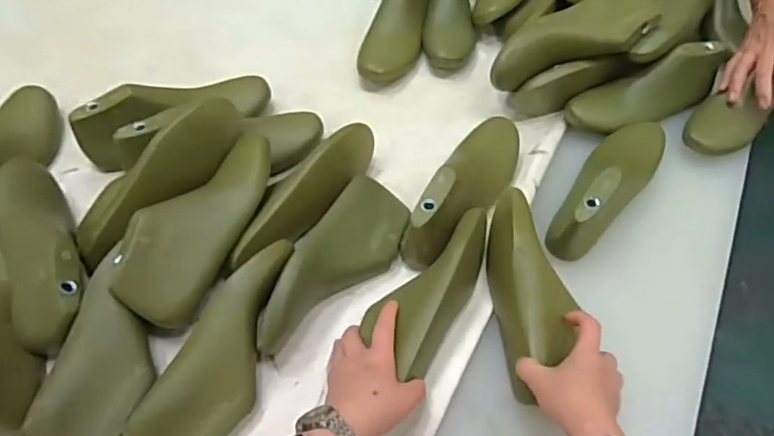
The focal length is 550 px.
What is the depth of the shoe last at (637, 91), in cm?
73.3
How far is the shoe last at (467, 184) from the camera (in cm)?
64.1
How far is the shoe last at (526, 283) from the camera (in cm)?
57.6
